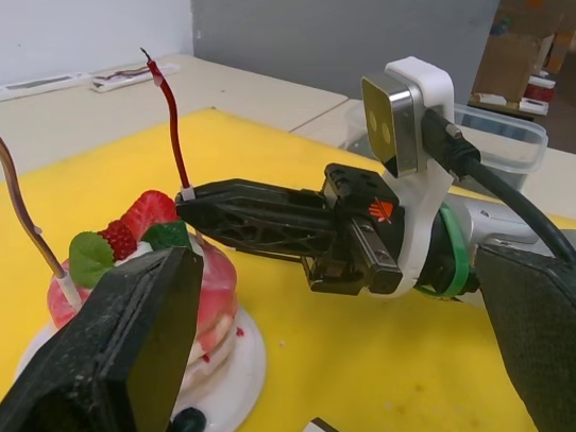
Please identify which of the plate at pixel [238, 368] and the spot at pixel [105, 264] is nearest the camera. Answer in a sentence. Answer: The nearer to the camera, of the plate at pixel [238, 368] and the spot at pixel [105, 264], is the spot at pixel [105, 264].
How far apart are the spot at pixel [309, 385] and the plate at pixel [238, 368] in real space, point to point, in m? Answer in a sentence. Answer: Between the spot at pixel [309, 385] and the plate at pixel [238, 368], the distance is 0.040 metres.
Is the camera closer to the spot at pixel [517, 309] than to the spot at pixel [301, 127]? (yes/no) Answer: yes
